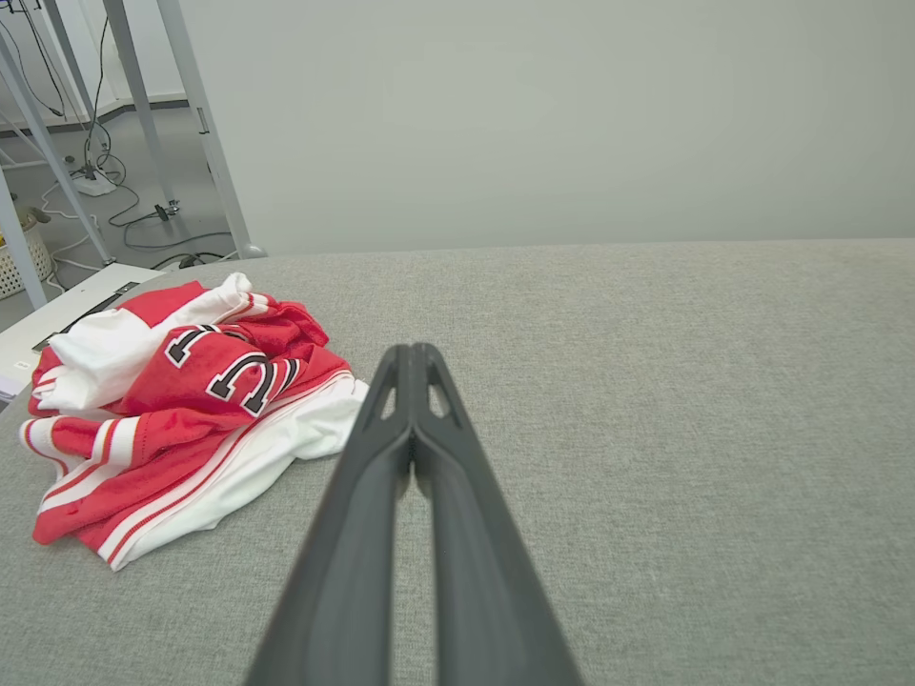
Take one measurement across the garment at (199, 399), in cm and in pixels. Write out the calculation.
Physical span ≈ 17.2 cm
Opposite edges: (54, 464), (324, 344)
Span in pixels = sqrt((324 - 54)^2 + (464 - 344)^2) = 295 px
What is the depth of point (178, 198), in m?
1.64
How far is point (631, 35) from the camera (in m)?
0.50
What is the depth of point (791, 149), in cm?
54.7
